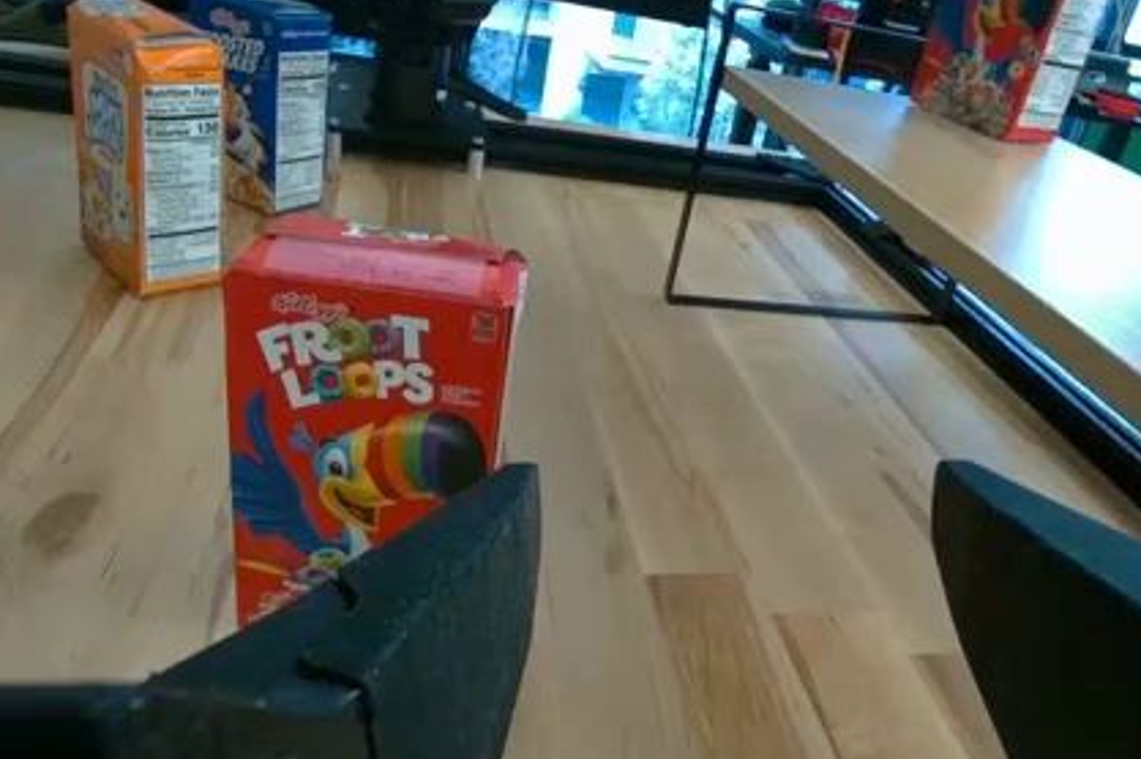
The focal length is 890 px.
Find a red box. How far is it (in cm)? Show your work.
Pixel: (369, 315)
Endpoints: (230, 420), (500, 420)
Apparent span = 500 − 230 = 270 px
Actual span ≈ 7.2 cm
Distance = focal length × actual span ÷ apparent span = 890 × 7.2 ÷ 270 = 23.7 cm
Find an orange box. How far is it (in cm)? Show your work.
Pixel: (146, 66)
Endpoints: (146, 4), (146, 293)
Apparent span = 293 − 4 = 289 px
Actual span ≈ 13.5 cm
Distance = focal length × actual span ÷ apparent span = 890 × 13.5 ÷ 289 = 41.6 cm
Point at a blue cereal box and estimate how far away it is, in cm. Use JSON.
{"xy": [274, 31], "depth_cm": 50.0}
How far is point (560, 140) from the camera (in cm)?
77.2
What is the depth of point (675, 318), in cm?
54.2
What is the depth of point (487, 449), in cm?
24.7
